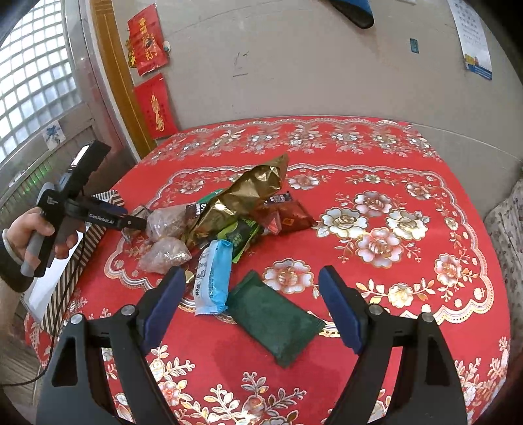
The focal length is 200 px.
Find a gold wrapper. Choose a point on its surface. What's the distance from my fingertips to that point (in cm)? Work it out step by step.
Where the fingertips would meet: pixel (252, 269), depth ≈ 12.9 cm
Gold wrapper: pixel (262, 180), depth ≈ 18.7 cm
Forward = object depth - fingertip depth = 18.7 - 12.9 = 5.8 cm
Right of the fingertips ≈ 1.0 cm
Down from the fingertips ≈ -6.8 cm
Straight-line distance = sqrt(forward^2 + right^2 + down^2) = sqrt(5.8^2 + 1.0^2 + (-6.8)^2) = 9.0 cm
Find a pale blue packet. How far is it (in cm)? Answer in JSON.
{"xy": [213, 273], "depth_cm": 18.2}
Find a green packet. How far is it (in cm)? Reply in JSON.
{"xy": [282, 326], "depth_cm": 15.4}
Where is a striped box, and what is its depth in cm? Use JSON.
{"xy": [98, 230], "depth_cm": 30.3}
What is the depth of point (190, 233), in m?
0.24
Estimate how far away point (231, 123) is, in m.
0.61
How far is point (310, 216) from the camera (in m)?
0.24
